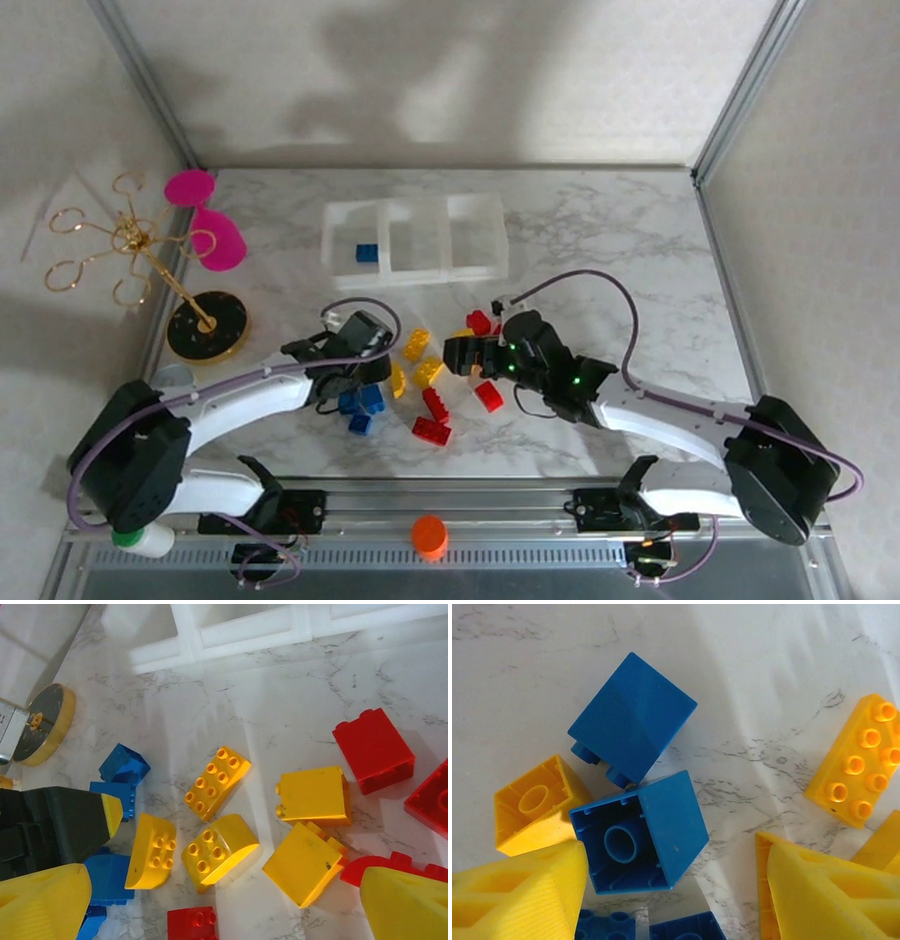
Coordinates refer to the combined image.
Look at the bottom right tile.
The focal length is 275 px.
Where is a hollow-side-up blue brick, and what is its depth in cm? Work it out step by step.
Pixel: (640, 832)
Edge pixels: (627, 792), (661, 889)
Size in the image = √((661 − 627)² + (889 − 792)²) = 103 px
Actual size ≈ 3.4 cm
Distance = focal length × actual size ÷ size in the image = 275 × 3.4 ÷ 103 = 9.1 cm
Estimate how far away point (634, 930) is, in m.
0.126
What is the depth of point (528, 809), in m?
0.106
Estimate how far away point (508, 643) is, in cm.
12.4
